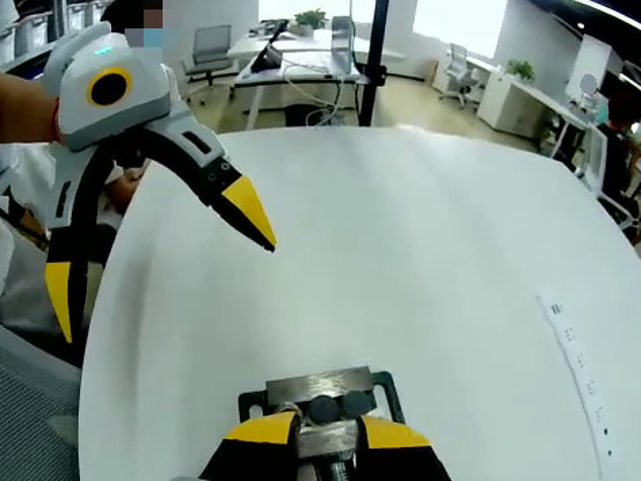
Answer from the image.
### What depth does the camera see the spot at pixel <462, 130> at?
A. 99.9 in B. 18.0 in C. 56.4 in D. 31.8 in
A

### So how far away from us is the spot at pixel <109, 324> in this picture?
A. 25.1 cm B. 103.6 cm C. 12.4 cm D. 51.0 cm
A

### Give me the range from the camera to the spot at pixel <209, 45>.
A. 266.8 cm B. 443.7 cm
A

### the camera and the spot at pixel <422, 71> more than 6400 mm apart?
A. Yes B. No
B

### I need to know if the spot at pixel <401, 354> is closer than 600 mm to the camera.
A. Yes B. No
A

